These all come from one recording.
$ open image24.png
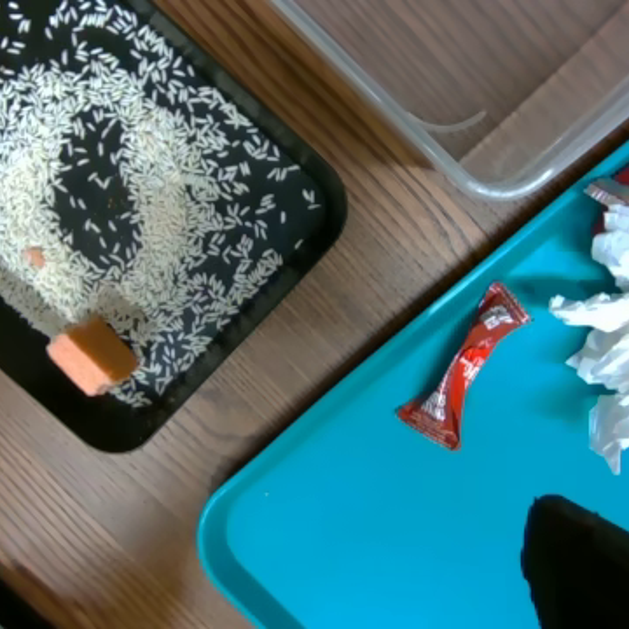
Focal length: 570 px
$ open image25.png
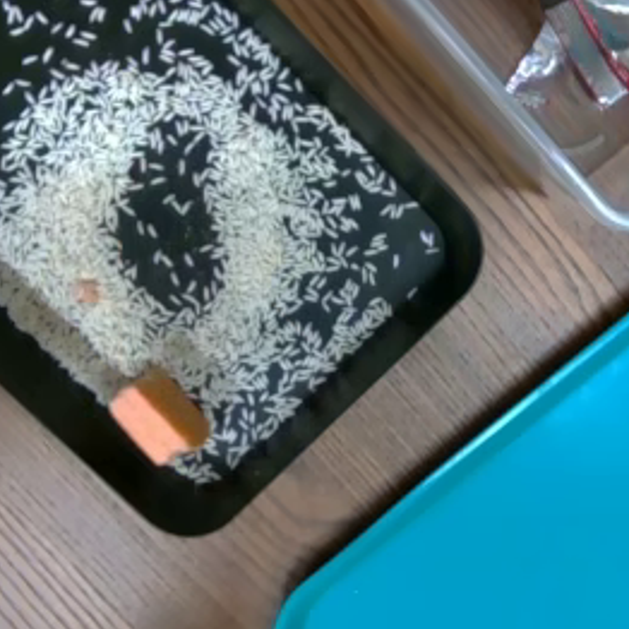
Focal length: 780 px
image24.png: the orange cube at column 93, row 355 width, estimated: 4 cm
